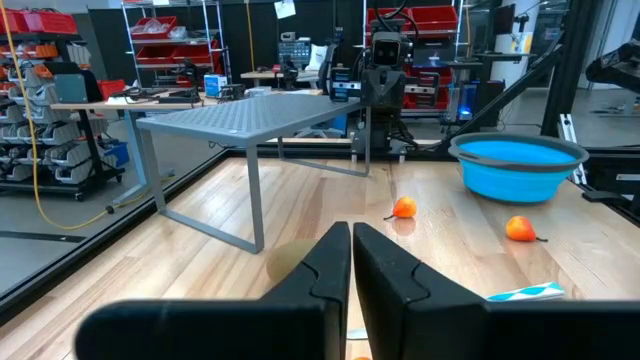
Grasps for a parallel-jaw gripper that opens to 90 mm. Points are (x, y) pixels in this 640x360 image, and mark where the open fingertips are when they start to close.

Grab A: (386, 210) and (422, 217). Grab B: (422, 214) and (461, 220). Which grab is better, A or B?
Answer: A

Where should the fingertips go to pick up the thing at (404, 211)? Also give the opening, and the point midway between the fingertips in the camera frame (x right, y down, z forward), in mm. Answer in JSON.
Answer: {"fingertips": [[379, 212], [430, 214]], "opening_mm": 76, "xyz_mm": [125, 46, 494]}

